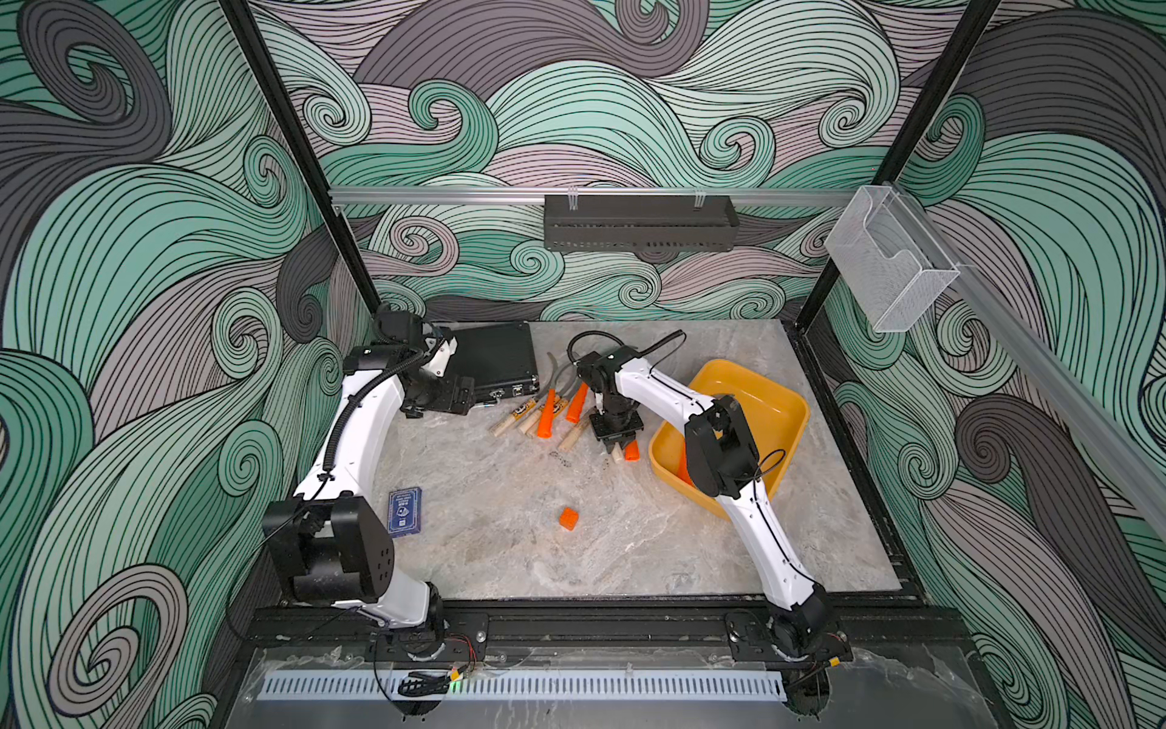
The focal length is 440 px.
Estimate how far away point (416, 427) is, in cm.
102.3
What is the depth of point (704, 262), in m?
1.140
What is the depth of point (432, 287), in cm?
118.3
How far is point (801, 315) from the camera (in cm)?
125.1
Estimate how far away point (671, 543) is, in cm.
85.6
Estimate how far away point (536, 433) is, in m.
0.977
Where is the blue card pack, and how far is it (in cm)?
(404, 504), 88.2 cm
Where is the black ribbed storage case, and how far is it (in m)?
(487, 356), 1.232 m
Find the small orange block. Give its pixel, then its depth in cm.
(568, 517), 85.9 cm
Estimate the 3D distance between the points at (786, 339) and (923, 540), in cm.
54.1
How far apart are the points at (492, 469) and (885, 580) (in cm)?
78.0
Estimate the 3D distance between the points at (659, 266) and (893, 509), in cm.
75.2
